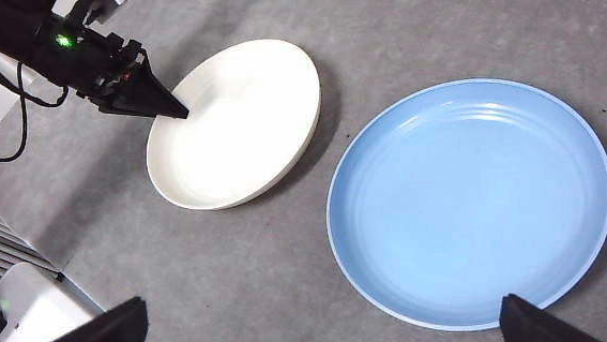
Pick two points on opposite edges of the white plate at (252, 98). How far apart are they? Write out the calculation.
Actual span ≈ 19.4 cm
Edges: (164, 196), (306, 55)
Span in pixels = sqrt((306 - 164)^2 + (196 - 55)^2) = 200 px
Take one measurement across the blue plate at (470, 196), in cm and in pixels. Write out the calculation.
Actual span ≈ 19.5 cm
Edges: (336, 257), (603, 151)
Span in pixels = sqrt((603 - 336)^2 + (257 - 151)^2) = 287 px
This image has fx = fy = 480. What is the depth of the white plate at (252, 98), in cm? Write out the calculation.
Depth = focal length * actual span / span in pixels = 480 * 19.4 / 200 = 46.6 cm
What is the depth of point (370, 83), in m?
0.459
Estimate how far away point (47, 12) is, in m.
0.392
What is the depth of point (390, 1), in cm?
49.9
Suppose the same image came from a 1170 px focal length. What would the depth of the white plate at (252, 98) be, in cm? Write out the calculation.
Depth = focal length * actual span / span in pixels = 1170 * 19.4 / 200 = 113.5 cm
